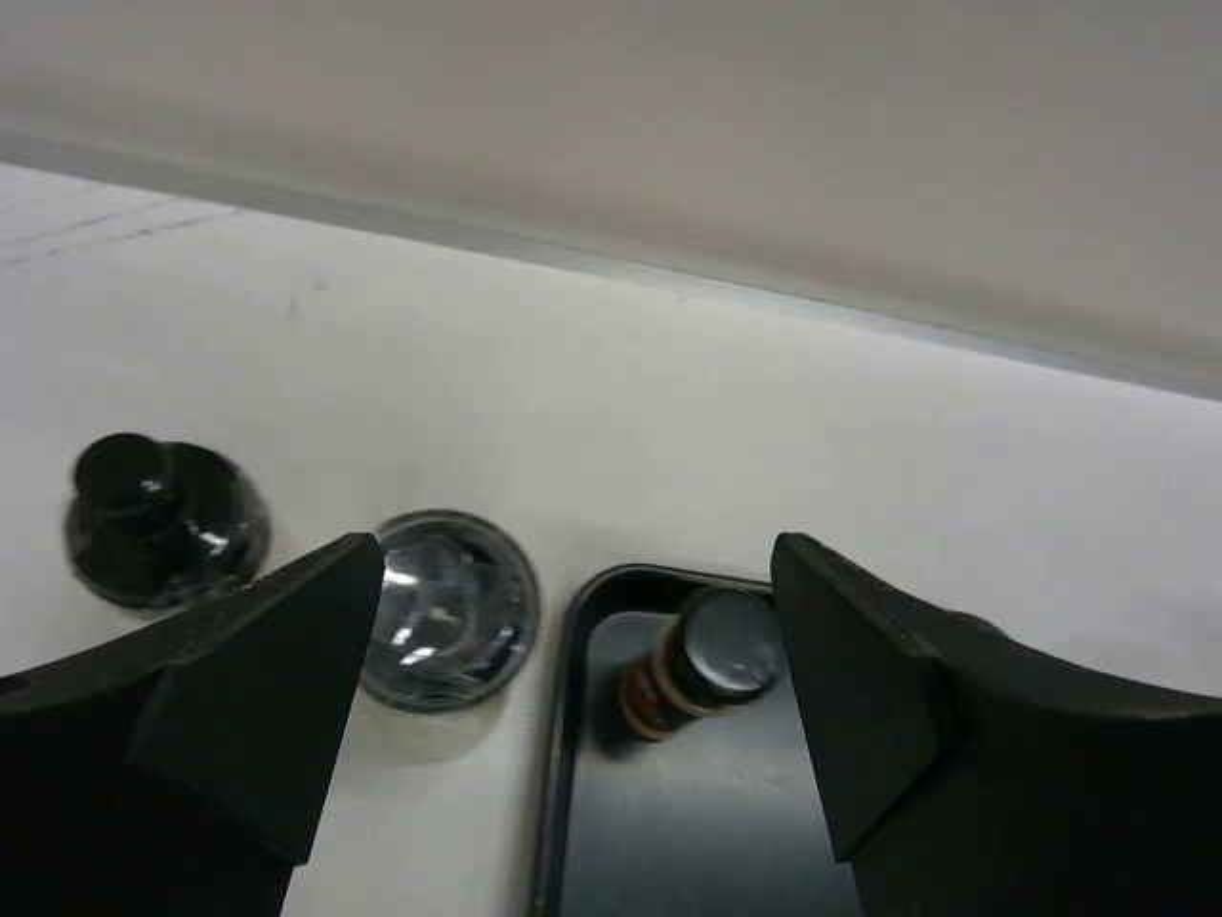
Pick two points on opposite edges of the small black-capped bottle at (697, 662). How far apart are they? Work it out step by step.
Real span ≈ 3.9 cm
Edge pixels: (677, 616), (719, 712)
Span in pixels = sqrt((719 - 677)^2 + (712 - 616)^2) = 105 px
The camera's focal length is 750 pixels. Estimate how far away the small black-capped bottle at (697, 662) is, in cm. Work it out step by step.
Distance = focal length * real span / span in pixels = 750 * 3.9 / 105 = 27.9 cm
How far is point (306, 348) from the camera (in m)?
0.40
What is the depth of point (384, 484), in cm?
37.5
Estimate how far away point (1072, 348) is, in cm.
51.8
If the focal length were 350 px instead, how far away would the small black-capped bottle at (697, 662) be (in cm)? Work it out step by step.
Distance = focal length * real span / span in pixels = 350 * 3.9 / 105 = 13.0 cm
